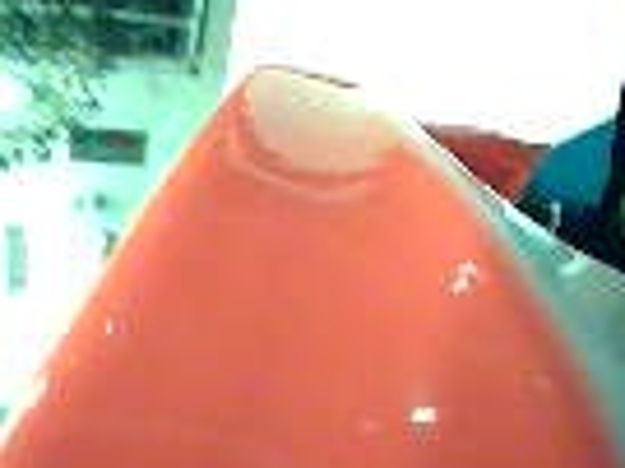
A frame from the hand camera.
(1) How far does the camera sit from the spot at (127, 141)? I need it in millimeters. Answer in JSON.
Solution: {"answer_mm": 2755}
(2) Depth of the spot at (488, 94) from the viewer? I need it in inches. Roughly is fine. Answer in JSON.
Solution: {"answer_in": 11}
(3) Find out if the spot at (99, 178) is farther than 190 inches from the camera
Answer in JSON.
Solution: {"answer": false}
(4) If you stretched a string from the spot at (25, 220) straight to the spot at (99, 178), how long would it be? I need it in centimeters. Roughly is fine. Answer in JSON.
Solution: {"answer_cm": 88}
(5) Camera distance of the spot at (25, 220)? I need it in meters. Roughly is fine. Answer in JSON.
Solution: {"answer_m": 2.66}
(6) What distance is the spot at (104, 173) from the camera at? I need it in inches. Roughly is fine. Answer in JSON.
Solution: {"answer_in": 110}
